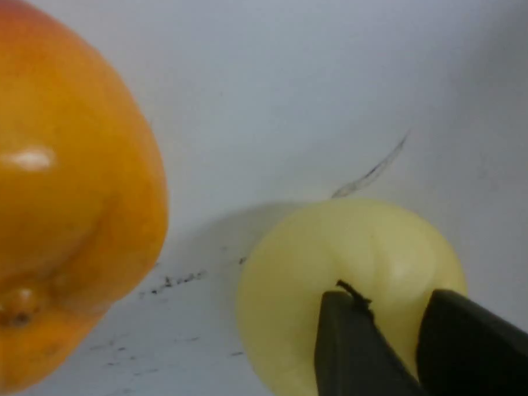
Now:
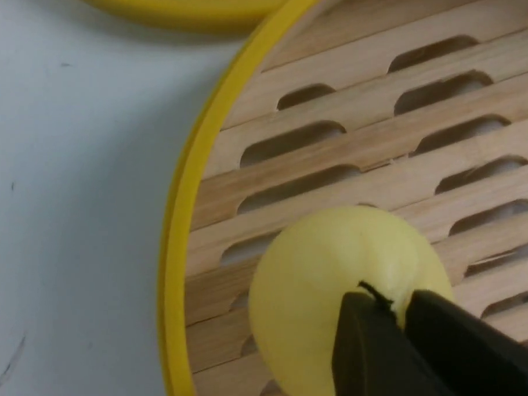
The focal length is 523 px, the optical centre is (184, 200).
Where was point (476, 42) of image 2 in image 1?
out of view
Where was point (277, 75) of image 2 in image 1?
out of view
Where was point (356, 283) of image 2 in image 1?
moved
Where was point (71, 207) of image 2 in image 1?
out of view
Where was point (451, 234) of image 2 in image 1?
out of view
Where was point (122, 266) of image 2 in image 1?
out of view
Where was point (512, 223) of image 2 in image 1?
out of view
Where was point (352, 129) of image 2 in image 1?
out of view
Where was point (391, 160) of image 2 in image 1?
out of view
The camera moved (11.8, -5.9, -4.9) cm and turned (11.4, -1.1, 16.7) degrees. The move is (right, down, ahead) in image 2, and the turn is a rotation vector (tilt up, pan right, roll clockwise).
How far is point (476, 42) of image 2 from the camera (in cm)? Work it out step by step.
Same point in image 1: out of view, so can't triangulate
Depth ≈ 17.0 cm
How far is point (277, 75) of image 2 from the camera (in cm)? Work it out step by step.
Same point in image 1: out of view, so can't triangulate
Depth ≈ 16.5 cm
